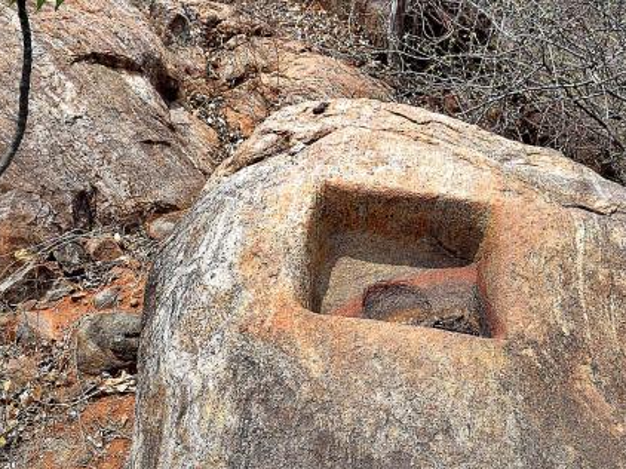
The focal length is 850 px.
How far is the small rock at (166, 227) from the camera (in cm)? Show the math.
Edge pixels: (146, 230), (186, 212)
Real size ≈ 20.1 cm
Size in pixels = sqrt((186 - 146)^2 + (230 - 212)^2) = 44 px
Depth = focal length * real size / size in pixels = 850 * 20.1 / 44 = 388.3 cm
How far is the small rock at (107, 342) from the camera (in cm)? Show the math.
Edge pixels: (74, 342), (139, 342)
Real size ≈ 25.6 cm
Size in pixels = 139 - 74 = 65 px
Depth = focal length * real size / size in pixels = 850 * 25.6 / 65 = 334.8 cm
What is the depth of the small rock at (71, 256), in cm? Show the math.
Edge pixels: (69, 240), (69, 276)
Real size ≈ 15.9 cm
Size in pixels = 276 - 240 = 36 px
Depth = focal length * real size / size in pixels = 850 * 15.9 / 36 = 375.4 cm
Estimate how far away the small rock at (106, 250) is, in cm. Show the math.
Edge pixels: (85, 248), (122, 248)
Real size ≈ 16.3 cm
Size in pixels = 122 - 85 = 37 px
Depth = focal length * real size / size in pixels = 850 * 16.3 / 37 = 374.5 cm
